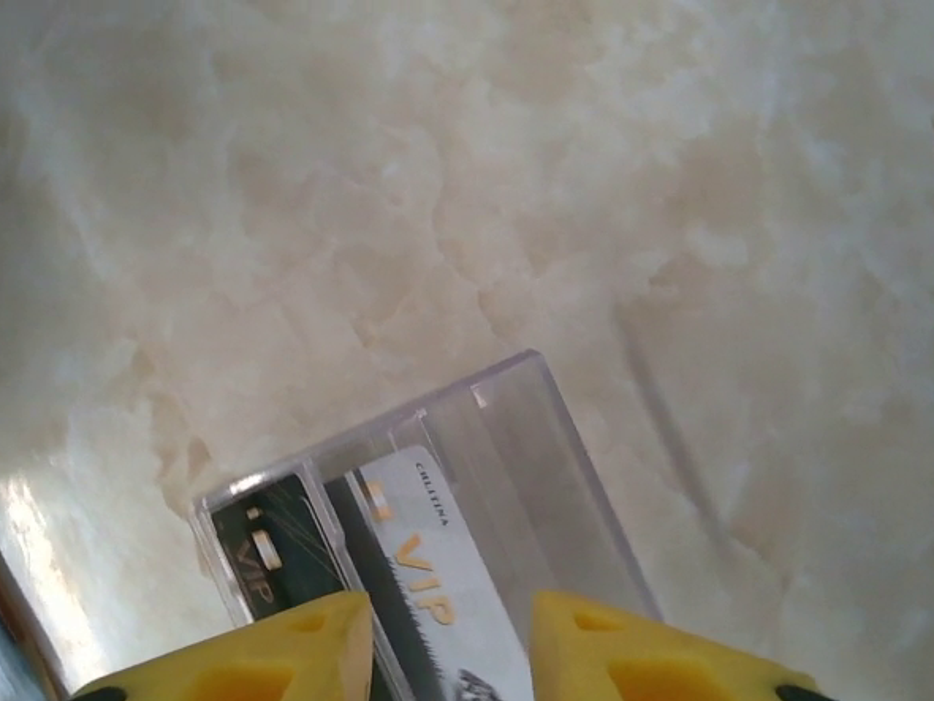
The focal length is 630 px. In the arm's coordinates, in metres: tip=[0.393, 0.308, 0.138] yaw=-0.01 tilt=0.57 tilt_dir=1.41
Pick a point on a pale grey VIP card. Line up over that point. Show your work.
Pale grey VIP card: at (434, 587)
Going straight down, the gripper lands at: (423, 550)
Error right in the image ~ 0.003 m
Error up in the image ~ -0.011 m
Image right, in the arm's axes = (cos(yaw), sin(yaw)) = (cos(-0.01), sin(-0.01)) = (1.000, -0.010)
Image up, in the arm's axes = (-sin(yaw), cos(yaw)) = (0.010, 1.000)
Move = error right * image right + error up * image up = 0.003 * (1.000, -0.010) + (-0.011) * (0.010, 1.000) = (0.003, -0.011) m
Goal = tip + move = (0.393, 0.308) + (0.003, -0.011) = (0.396, 0.297) m
Length of the move = sqrt(0.003**2 + (-0.011)**2) = 0.011 m
Already lined up (within 0.02 m)? 0.011 < 0.02, so yes
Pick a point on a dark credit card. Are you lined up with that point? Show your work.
Dark credit card: at (268, 548)
Going straight down, the gripper lands at: (423, 550)
Error right in the image ~ -0.045 m
Error up in the image ~ -0.002 m
Image right, in the arm's axes = (cos(yaw), sin(yaw)) = (cos(-0.01), sin(-0.01)) = (1.000, -0.010)
Image up, in the arm's axes = (-sin(yaw), cos(yaw)) = (0.010, 1.000)
Move = error right * image right + error up * image up = -0.045 * (1.000, -0.010) + (-0.002) * (0.010, 1.000) = (-0.045, -0.002) m
Goal = tip + move = (0.393, 0.308) + (-0.045, -0.002) = (0.348, 0.306) m
Length of the move = sqrt((-0.045)**2 + (-0.002)**2) = 0.045 m
Lined up (within 0.02 m)? 0.045 >= 0.02, so no
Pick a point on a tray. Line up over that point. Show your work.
Tray: at (559, 429)
Going straight down, the gripper lands at: (423, 550)
Error right in the image ~ 0.052 m
Error up in the image ~ 0.035 m
Image right, in the arm's axes = (cos(yaw), sin(yaw)) = (cos(-0.01), sin(-0.01)) = (1.000, -0.010)
Image up, in the arm's axes = (-sin(yaw), cos(yaw)) = (0.010, 1.000)
Move = error right * image right + error up * image up = 0.052 * (1.000, -0.010) + 0.035 * (0.010, 1.000) = (0.052, 0.034) m
Goal = tip + move = (0.393, 0.308) + (0.052, 0.034) = (0.445, 0.342) m
Length of the move = sqrt(0.052**2 + 0.034**2) = 0.062 m
Already lined up (within 0.02 m)? 0.062 >= 0.02, so no
